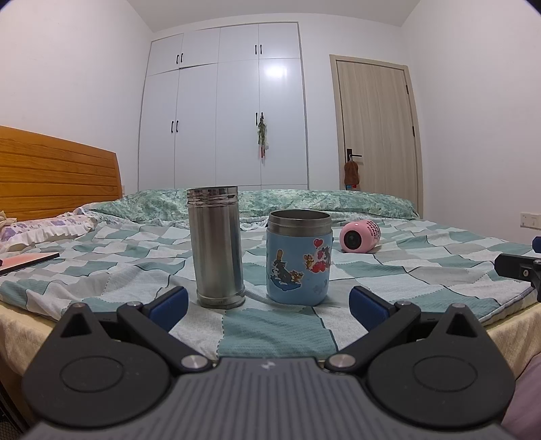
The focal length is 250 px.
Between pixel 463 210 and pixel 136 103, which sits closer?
pixel 463 210

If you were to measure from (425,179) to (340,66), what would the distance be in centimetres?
145.9

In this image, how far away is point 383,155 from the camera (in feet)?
7.411

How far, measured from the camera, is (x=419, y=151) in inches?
88.06

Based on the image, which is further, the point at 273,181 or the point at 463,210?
the point at 273,181

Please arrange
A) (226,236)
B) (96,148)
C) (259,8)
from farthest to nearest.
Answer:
(259,8), (96,148), (226,236)

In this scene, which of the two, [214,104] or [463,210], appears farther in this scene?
[214,104]

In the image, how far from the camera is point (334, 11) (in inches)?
79.67

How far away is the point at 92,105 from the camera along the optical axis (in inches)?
58.46

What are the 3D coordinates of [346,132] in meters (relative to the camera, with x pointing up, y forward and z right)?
(0.889, 2.250, 0.717)

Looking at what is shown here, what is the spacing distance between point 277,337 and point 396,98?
276.3 centimetres

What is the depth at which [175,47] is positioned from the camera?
2.188 metres

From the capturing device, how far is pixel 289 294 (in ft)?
0.968

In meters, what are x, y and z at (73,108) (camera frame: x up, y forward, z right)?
(0.851, 1.282, -1.448)

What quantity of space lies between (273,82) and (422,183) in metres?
1.815

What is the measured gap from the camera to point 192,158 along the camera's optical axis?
2315mm

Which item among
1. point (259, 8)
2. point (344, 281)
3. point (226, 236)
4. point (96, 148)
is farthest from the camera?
point (259, 8)

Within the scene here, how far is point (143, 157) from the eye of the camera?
2329mm

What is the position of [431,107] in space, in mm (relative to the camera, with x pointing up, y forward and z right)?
(1159, 1927, 1575)

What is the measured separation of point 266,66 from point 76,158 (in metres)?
1.941

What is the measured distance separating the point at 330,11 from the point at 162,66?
1.988 m

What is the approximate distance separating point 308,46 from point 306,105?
726mm

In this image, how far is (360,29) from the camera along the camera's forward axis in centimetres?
210.8
